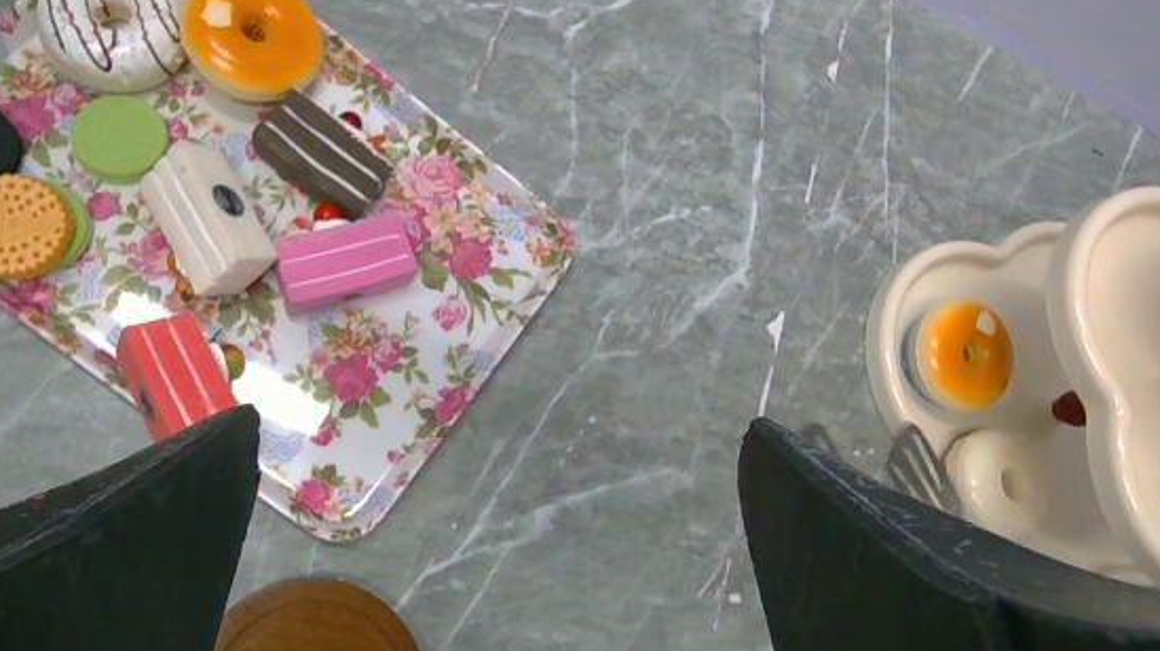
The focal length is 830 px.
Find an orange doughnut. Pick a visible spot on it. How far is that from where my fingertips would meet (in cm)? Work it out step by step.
Where the fingertips would meet: pixel (496, 431), depth: about 14.9 cm
Orange doughnut: pixel (252, 36), depth: about 42.4 cm
Ahead = object depth - fingertip depth = 42.4 - 14.9 = 27.5 cm
Right of the fingertips: about -13.7 cm
Down from the fingertips: about -17.0 cm
Total distance = sqrt(ahead^2 + right^2 + down^2) = sqrt(27.5^2 + (-13.7)^2 + (-17.0)^2) = 35.1 cm
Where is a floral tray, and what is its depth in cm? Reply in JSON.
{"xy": [360, 385], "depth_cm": 42.1}
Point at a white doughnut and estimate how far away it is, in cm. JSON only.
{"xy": [106, 11], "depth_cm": 39.8}
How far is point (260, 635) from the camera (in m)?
0.376
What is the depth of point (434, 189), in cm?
45.7
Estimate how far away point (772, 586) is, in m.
0.127
